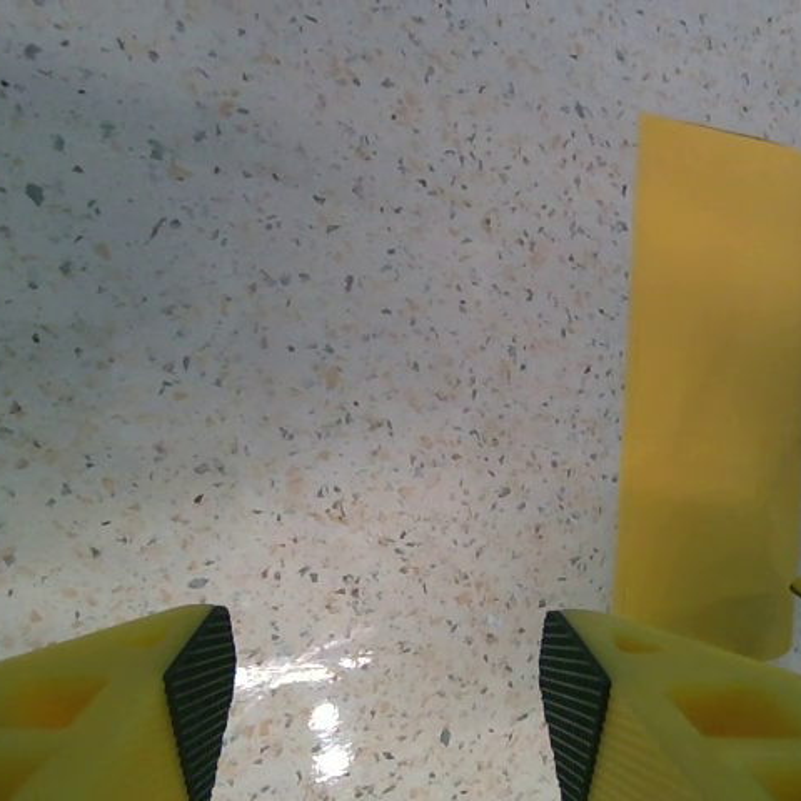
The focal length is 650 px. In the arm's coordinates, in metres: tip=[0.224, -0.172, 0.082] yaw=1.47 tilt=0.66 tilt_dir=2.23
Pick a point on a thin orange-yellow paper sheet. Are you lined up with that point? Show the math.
Thin orange-yellow paper sheet: pixel (725, 201)
Going straight down, the gripper lands at: (241, 531)
Offset right in the picture ≈ 0.177 m
Offset up in the picture ≈ 0.100 m
Picture right, in the arm's axes = (cos(yaw), sin(yaw)) = (cos(1.47), sin(1.47)) = (0.101, 0.995)
Picture up, in the arm's axes = (-sin(yaw), cos(yaw)) = (-0.995, 0.101)
Move = offset right × picture right + offset up × picture up = 0.177 × (0.101, 0.995) + 0.100 × (-0.995, 0.101) = (-0.082, 0.186) m
Target = tip + move = (0.224, -0.172) + (-0.082, 0.186) = (0.142, 0.014) m
Length of the move = √((-0.082)² + 0.186²) = 0.203 m
Lined up (within 0.02 m)? 0.203 ≥ 0.02, so no
